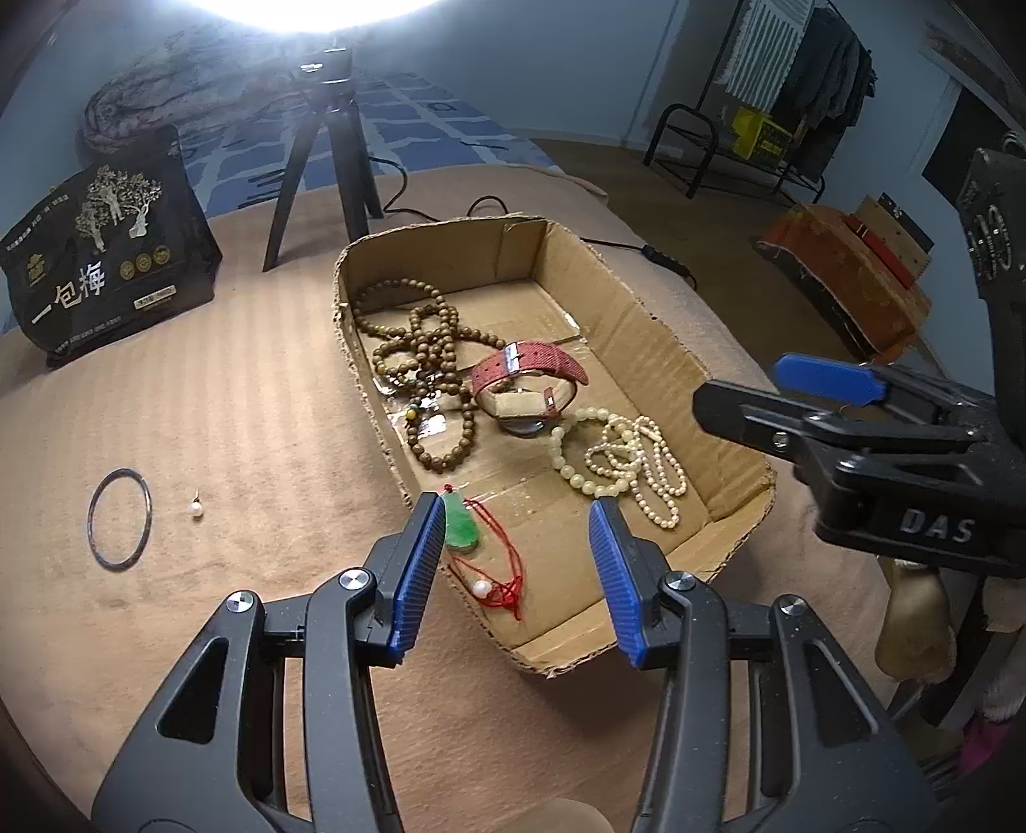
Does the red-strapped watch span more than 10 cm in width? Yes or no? no
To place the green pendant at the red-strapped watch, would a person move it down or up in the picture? up
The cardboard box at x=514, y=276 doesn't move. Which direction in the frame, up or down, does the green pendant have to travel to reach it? up
